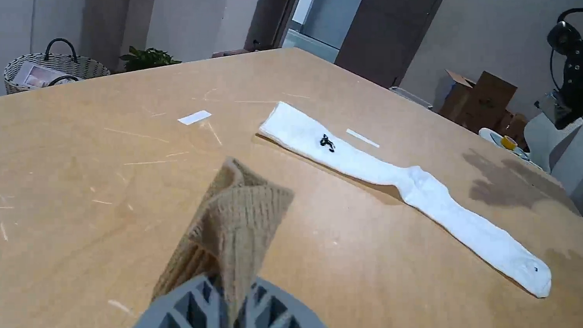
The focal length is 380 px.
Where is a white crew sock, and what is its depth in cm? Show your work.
Location: (440, 204)
Edge pixels: (272, 111), (550, 274)
Size in pixels = √((550 − 272)² + (274 − 111)²) = 322 px
Actual size ≈ 29.6 cm
Depth = focal length × actual size / size in pixels = 380 × 29.6 / 322 = 34.9 cm
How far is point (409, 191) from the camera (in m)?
0.36
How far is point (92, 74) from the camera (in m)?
1.49
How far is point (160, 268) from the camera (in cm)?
19.4
